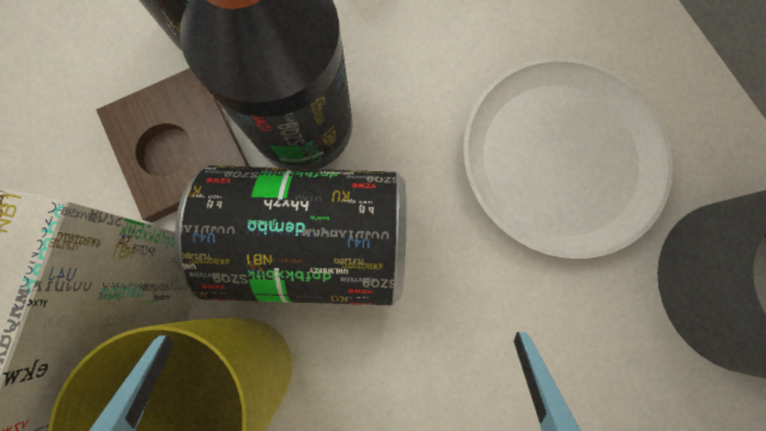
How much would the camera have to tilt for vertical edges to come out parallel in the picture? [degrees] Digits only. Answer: 79
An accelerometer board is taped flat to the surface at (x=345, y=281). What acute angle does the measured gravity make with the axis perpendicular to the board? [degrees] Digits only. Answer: 44
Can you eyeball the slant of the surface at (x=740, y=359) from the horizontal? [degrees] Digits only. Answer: 89
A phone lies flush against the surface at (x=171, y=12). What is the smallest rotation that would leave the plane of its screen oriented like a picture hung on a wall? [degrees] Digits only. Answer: 0
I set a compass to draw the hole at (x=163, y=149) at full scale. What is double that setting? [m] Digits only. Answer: 0.04
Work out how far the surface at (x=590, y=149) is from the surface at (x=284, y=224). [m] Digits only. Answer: 0.21
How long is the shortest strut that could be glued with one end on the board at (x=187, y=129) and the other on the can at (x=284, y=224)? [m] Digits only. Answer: 0.01
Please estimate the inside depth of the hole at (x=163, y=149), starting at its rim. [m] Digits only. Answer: 0.01
